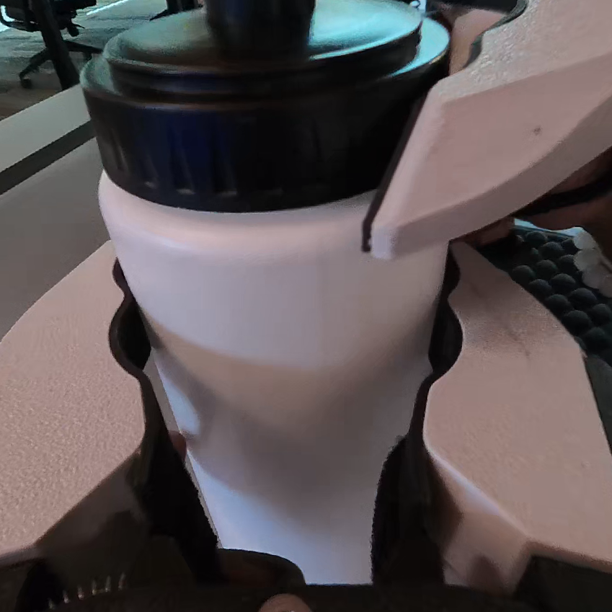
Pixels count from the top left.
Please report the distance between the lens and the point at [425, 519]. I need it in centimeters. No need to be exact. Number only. 8
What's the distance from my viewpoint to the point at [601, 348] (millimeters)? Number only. 270
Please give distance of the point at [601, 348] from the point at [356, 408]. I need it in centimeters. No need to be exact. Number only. 22
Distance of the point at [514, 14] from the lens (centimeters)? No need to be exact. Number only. 9
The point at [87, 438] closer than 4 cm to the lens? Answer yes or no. No
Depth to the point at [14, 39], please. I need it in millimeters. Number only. 4304
